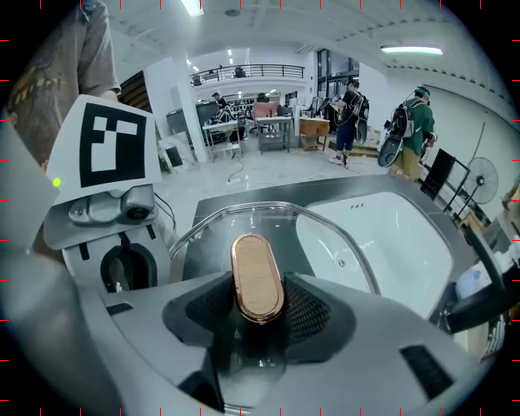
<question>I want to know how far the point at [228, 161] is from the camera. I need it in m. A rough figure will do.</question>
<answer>2.5</answer>
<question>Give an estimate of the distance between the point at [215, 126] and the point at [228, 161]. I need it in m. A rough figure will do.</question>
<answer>0.8</answer>
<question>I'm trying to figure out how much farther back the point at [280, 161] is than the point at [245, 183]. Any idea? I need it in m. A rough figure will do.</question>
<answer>0.5</answer>
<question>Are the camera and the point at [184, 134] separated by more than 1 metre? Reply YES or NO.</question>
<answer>YES</answer>
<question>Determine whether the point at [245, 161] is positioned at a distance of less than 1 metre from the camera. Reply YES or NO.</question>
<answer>NO</answer>
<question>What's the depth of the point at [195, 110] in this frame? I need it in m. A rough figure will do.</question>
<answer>1.9</answer>
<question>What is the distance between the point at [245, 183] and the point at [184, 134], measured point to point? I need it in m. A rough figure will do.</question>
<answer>1.8</answer>
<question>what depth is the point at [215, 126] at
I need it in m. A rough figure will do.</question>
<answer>2.0</answer>
